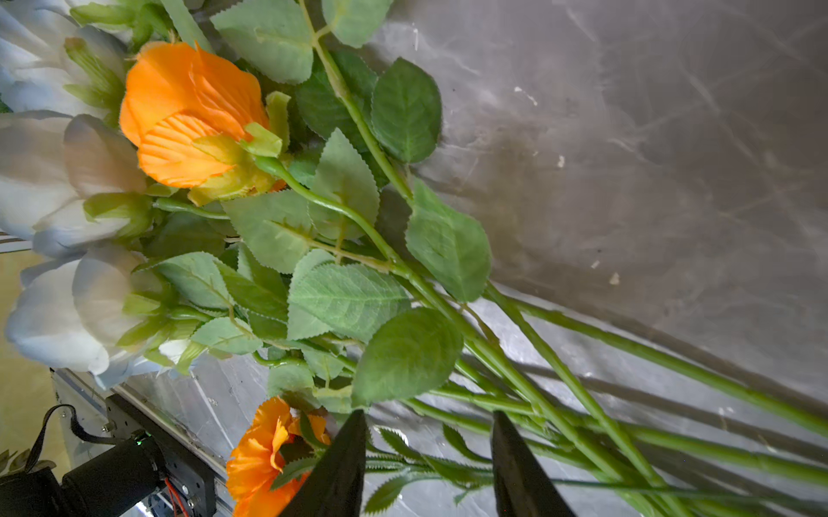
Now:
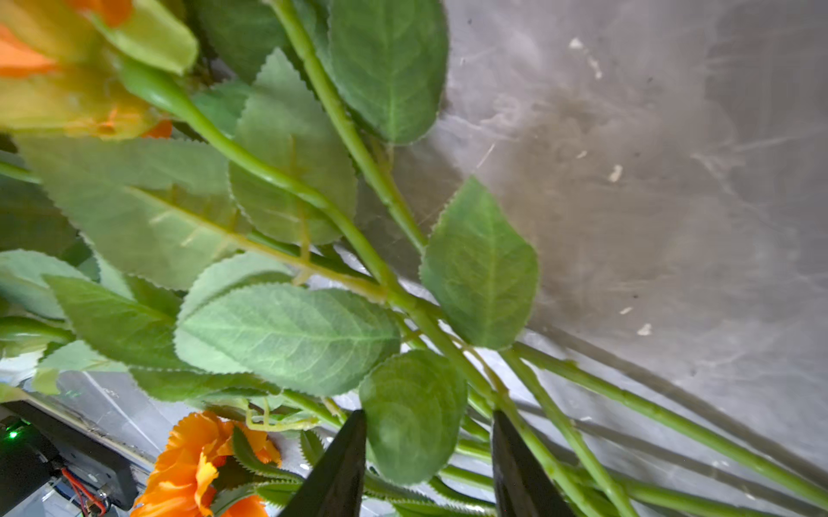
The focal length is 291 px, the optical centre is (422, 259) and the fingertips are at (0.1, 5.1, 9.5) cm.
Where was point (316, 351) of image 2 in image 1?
[358, 309]
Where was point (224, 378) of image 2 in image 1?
[302, 347]
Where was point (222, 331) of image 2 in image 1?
[309, 300]
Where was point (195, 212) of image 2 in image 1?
[294, 229]
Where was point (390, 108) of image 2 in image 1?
[406, 143]
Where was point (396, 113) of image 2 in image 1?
[410, 145]
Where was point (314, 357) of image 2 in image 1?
[358, 313]
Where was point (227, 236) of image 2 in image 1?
[307, 240]
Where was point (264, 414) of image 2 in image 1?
[325, 385]
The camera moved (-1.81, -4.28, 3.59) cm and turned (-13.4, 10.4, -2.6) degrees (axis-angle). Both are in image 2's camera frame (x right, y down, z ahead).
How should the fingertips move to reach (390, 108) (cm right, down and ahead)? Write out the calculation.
Match in image 1: (406, 143)
Lens distortion: small
With the camera's turn undone = (406, 143) rotated by (13.4, -10.4, 2.6) degrees = (354, 47)
Disparity in y = 47 - 108 = -61 px
Pixels from centre = 47 - 259 = -212 px
Depth = (focal length * move down - pixels from centre * move ahead) / disparity = (291 * (-4.28) - (-212) * 3.59) / (-61) = (-1245.48 - (-761.08)) / (-61) = -484.4 / (-61) = 7.9 cm
Right of the camera: about -0.9 cm
Down from the camera: about -3.8 cm
From the fingertips = (right, down, depth) - fingertips = (-0.9, -3.8, 7.9) - (0.1, 5.1, 9.5) = (-1.0, -8.9, -1.6) cm
Between the fingers? no
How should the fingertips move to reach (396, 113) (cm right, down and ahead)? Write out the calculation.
Match in image 1: (410, 145)
Lens distortion: small
With the camera's turn undone = (410, 145) rotated by (13.4, -10.4, 2.6) degrees = (358, 51)
Disparity in y = 51 - 113 = -62 px
Pixels from centre = 51 - 259 = -208 px
Depth = (focal length * move down - pixels from centre * move ahead) / disparity = (291 * (-4.28) - (-208) * 3.59) / (-62) = (-1245.48 - (-746.72)) / (-62) = -498.76 / (-62) = 8.0 cm
Right of the camera: about -0.8 cm
Down from the camera: about -3.7 cm
From the fingertips = (right, down, depth) - fingertips = (-0.8, -3.7, 8.0) - (0.1, 5.1, 9.5) = (-0.9, -8.8, -1.5) cm
Between the fingers? no
